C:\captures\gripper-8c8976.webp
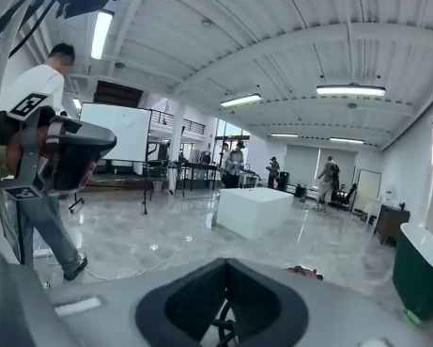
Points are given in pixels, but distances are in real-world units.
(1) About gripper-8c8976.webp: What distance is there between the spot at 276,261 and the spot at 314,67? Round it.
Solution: 2.9 m
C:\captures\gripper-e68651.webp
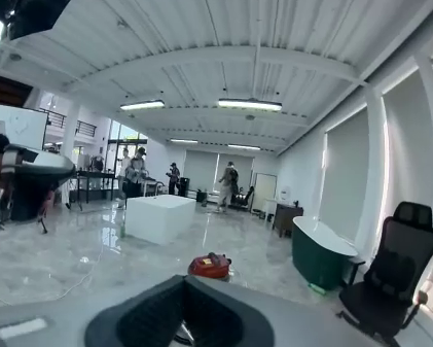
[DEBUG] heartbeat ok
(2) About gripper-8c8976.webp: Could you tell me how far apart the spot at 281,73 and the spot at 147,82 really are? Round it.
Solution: 3.0 m
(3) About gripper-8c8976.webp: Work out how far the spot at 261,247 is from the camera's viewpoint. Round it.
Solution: 1.5 m
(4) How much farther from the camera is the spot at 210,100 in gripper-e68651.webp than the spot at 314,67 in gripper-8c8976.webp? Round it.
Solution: 1.6 m
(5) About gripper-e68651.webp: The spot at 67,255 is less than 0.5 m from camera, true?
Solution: No
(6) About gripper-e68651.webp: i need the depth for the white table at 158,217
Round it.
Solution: 1.8 m
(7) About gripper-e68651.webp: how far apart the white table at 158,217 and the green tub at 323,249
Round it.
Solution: 2.0 m
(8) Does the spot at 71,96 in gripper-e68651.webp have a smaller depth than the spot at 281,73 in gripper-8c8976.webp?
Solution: No
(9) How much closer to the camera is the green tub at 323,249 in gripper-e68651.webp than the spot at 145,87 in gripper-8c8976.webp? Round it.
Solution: 1.7 m
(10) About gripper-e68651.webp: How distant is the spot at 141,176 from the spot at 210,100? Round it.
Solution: 2.3 m
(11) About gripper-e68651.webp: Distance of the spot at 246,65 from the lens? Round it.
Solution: 2.2 m
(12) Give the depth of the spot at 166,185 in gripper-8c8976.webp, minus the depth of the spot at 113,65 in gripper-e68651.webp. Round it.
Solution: 1.9 m
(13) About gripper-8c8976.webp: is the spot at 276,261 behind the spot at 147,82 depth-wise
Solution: No
